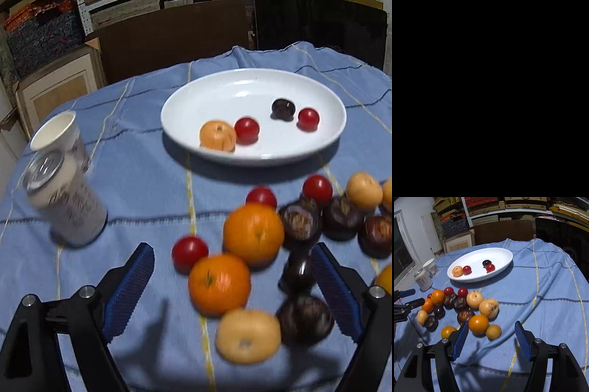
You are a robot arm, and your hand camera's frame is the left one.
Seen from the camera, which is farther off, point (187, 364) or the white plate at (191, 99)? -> The white plate at (191, 99).
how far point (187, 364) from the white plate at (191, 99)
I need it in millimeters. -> 347 millimeters.
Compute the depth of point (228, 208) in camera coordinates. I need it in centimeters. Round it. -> 22 centimeters.
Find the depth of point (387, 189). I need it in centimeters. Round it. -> 16 centimeters.
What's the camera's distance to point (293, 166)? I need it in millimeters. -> 236 millimeters.
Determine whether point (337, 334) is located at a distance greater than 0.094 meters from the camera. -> Yes.
